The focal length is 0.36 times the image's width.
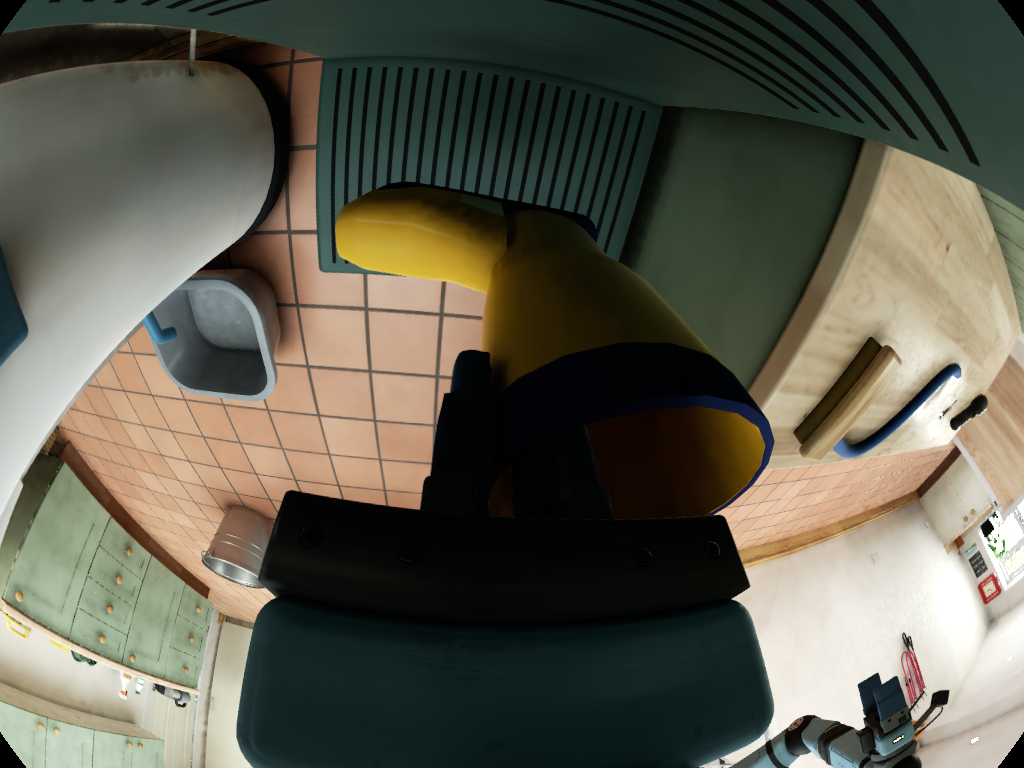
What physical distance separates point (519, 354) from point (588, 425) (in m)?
0.081

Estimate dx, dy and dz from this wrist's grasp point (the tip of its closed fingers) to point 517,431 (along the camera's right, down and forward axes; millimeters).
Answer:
(5, 7, -42)

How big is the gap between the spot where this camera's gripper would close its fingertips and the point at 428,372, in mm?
698

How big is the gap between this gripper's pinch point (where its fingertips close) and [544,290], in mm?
42

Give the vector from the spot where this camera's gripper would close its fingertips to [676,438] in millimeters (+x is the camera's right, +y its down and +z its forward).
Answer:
(78, 20, 24)

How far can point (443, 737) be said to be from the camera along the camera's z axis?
3.4 cm

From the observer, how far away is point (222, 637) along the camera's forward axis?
238.8 cm

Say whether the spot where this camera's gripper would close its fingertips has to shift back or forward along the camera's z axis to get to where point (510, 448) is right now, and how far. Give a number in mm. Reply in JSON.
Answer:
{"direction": "back", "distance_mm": 43}

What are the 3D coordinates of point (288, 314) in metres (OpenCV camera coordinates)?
(-0.465, -0.144, 0.671)

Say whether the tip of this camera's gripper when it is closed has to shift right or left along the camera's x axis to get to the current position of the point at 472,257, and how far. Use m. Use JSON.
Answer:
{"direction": "left", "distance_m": 0.020}

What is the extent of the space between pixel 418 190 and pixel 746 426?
9.59 inches

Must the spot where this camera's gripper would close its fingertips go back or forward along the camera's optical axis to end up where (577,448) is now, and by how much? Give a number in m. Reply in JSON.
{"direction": "back", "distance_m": 0.040}

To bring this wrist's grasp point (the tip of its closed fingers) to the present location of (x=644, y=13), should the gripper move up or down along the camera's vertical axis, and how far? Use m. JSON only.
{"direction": "up", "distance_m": 0.188}

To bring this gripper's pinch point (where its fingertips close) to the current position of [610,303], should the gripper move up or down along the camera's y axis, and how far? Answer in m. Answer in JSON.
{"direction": "up", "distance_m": 0.031}

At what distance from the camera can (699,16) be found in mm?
93

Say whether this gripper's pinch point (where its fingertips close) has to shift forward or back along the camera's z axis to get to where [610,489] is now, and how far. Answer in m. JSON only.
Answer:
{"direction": "forward", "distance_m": 0.021}

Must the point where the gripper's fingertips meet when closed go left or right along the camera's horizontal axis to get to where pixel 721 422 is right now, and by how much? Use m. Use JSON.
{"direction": "right", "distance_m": 0.088}

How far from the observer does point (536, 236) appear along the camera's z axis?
0.205 meters

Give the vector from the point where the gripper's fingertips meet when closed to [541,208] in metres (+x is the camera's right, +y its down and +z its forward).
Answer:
(0.026, -0.138, 0.131)

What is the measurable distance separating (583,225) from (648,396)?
0.230 m
